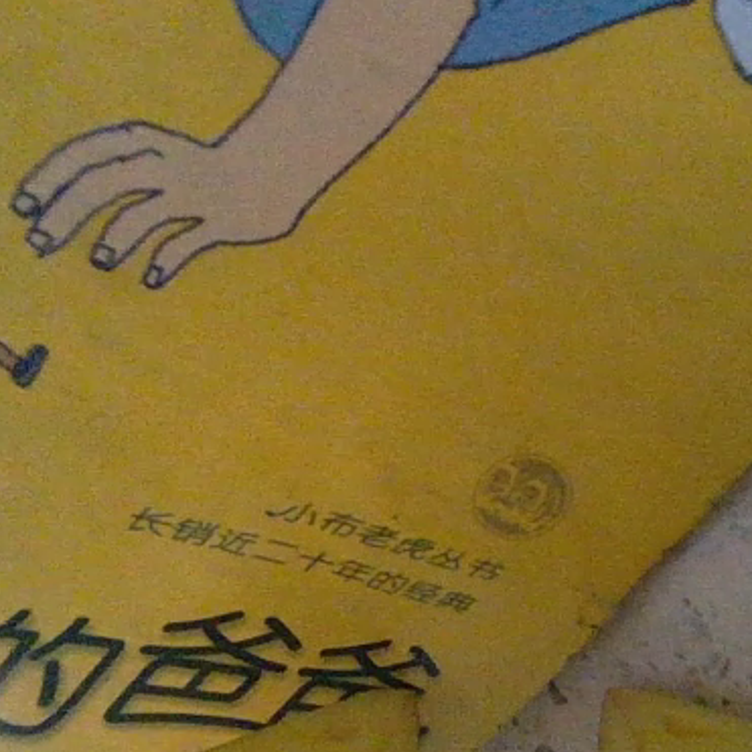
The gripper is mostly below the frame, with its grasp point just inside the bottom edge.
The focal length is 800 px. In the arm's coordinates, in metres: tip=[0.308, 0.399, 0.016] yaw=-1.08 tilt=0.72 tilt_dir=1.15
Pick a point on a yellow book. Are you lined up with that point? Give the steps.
Yellow book: at (325, 303)
Where the gripper would land if lowered vertically: (526, 719)
Error right in the image ≈ 0.000 m
Error up in the image ≈ 0.043 m
Image right, in the arm's axes = (cos(yaw), sin(yaw)) = (cos(-1.08), sin(-1.08)) = (0.471, -0.882)
Image up, in the arm's axes = (-sin(yaw), cos(yaw)) = (0.882, 0.471)
Move = error right × image right + error up × image up = 0.000 × (0.471, -0.882) + 0.043 × (0.882, 0.471) = (0.038, 0.020) m
New position = tip + move = (0.308, 0.399) + (0.038, 0.020) = (0.346, 0.419) m
Distance to move = √(0.038² + 0.020²) = 0.043 m
Lined up (within 0.02 m)? 0.043 ≥ 0.02, so no
